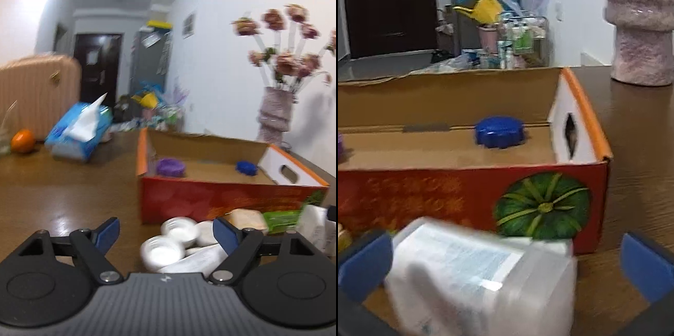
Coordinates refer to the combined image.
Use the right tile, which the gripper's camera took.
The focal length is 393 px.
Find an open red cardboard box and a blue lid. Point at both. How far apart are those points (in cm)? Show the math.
Open red cardboard box: pixel (403, 189), depth ≈ 23.4 cm
Blue lid: pixel (501, 132), depth ≈ 40.7 cm
Difference across the image ≈ 6.9 cm
Depth difference = 40.7 - 23.4 = 17.3 cm
Total distance = sqrt(difference across the image^2 + depth difference^2) = sqrt(6.9^2 + 17.3^2) = 18.6 cm
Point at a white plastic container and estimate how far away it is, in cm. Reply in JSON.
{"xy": [487, 289], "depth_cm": 15.1}
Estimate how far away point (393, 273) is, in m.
0.160
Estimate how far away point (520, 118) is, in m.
0.455
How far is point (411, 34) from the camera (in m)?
4.728
